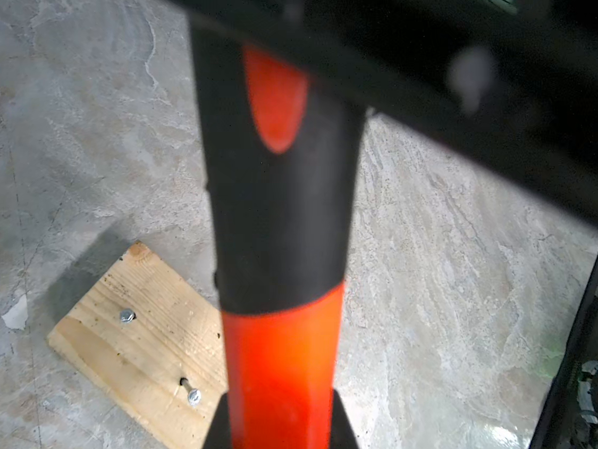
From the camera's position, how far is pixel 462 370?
0.360m

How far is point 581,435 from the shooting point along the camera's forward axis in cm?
37.7

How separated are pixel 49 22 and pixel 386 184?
0.348 m

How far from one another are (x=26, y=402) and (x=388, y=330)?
0.284 metres

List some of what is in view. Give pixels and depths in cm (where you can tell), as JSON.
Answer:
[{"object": "wooden board", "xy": [136, 351], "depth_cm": 22.7}, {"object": "hammer", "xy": [282, 362]}]

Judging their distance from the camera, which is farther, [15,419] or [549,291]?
[549,291]

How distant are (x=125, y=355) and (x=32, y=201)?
0.135m

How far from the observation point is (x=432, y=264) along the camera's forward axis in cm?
37.9

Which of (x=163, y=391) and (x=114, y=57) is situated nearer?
(x=163, y=391)

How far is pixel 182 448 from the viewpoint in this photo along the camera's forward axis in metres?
0.224

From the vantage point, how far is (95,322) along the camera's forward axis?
22.2 centimetres

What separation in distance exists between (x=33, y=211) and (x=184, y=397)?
171mm

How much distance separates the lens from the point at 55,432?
9.19 inches

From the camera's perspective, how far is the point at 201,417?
23.2cm

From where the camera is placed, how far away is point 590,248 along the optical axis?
1.559 ft

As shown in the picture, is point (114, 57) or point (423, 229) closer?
point (114, 57)

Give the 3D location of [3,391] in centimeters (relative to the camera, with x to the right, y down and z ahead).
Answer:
(-19.2, 10.1, 22.8)

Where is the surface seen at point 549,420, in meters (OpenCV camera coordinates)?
(0.249, 0.181, 0.382)
